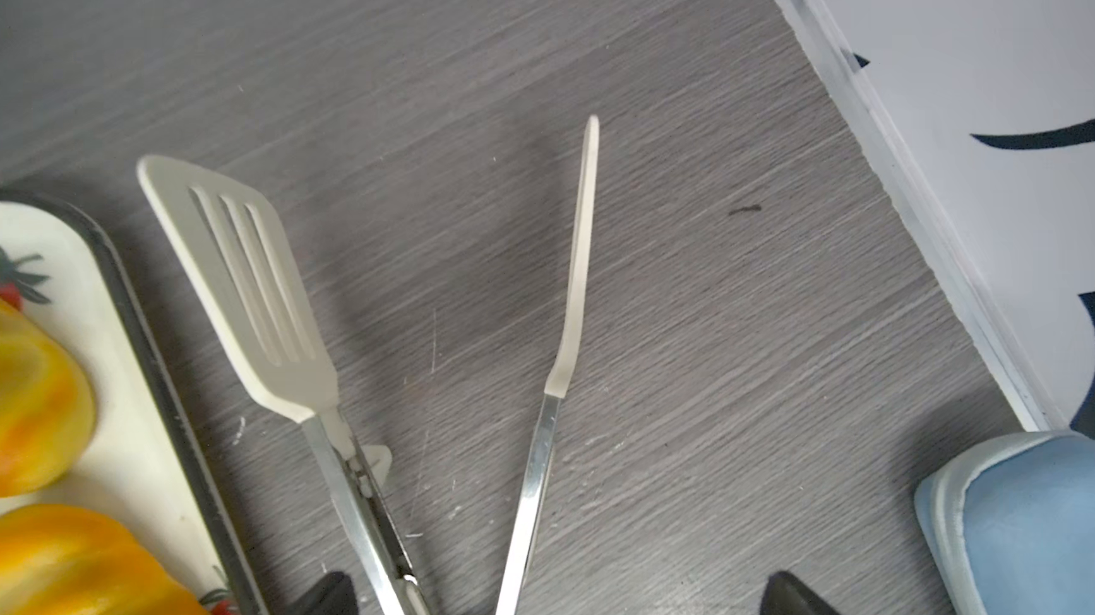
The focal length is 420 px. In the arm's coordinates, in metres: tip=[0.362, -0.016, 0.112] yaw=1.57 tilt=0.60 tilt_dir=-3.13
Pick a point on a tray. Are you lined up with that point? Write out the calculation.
Tray: at (140, 476)
Spot straight below the gripper: (557, 500)
Gap right in the picture ≈ -0.178 m
Gap up in the picture ≈ 0.013 m
Picture right, in the arm's axes = (cos(yaw), sin(yaw)) = (cos(1.57), sin(1.57)) = (0.001, 1.000)
Picture up, in the arm's axes = (-sin(yaw), cos(yaw)) = (-1.000, 0.001)
Move = gap right × picture right + gap up × picture up = -0.178 × (0.001, 1.000) + 0.013 × (-1.000, 0.001) = (-0.013, -0.178) m
Target = tip + move = (0.362, -0.016) + (-0.013, -0.178) = (0.349, -0.194) m
Length of the move = √((-0.013)² + (-0.178)²) = 0.178 m
Lined up (within 0.02 m)? 0.178 ≥ 0.02, so no
